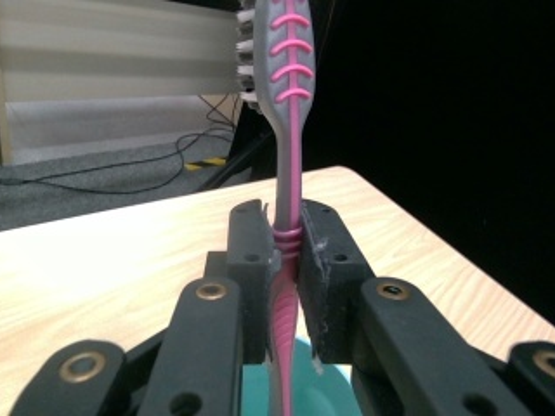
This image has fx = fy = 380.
> Is point (x=365, y=370) at less than 2 inches from the camera? Write 1 for yes and 0 for no.
0
> Who's closer to the camera, point (x=118, y=92) or point (x=359, y=283)?
Point (x=359, y=283) is nearer the lens.
> Is point (x=127, y=205) at a shallower depth than point (x=545, y=47)? Write 1 for yes and 0 for no.
0
> If I'm looking through this camera, how far away is point (x=521, y=305)?
Estimated at 18.3 inches.
> How far back from the lens is point (x=333, y=201)?
About 20.0 inches.
> Could you work out the distance between point (x=359, y=283) and point (x=127, y=205)?
Looks like 56.7 inches.
